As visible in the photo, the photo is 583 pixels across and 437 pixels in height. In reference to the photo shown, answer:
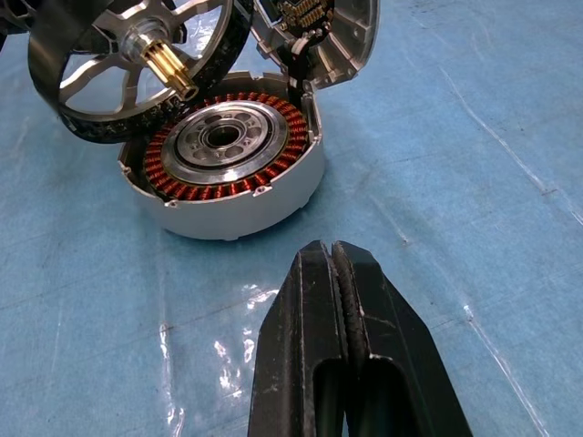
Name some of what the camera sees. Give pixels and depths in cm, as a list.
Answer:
- rotor [90, 69]: 13.4 cm

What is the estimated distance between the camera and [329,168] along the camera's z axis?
196 millimetres

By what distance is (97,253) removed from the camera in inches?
7.15

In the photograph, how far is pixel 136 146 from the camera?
0.172m

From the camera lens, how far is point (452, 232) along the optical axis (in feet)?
0.529

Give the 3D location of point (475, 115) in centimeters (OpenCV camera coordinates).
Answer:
(10.9, -6.0, 20.9)

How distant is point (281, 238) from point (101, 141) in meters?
0.088

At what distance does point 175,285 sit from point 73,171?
4.69 inches

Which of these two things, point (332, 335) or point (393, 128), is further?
point (393, 128)

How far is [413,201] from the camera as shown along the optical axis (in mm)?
174

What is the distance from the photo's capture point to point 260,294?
15.4cm

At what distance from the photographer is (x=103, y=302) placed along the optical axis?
0.164 metres

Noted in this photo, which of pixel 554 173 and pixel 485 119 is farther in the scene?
pixel 485 119

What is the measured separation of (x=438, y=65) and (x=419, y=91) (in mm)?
35

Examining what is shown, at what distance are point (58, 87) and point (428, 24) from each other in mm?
272

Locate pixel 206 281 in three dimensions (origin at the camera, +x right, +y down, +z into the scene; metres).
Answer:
(-0.037, 0.029, 0.163)

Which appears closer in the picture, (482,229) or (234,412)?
(234,412)

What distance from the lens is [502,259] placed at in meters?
0.151
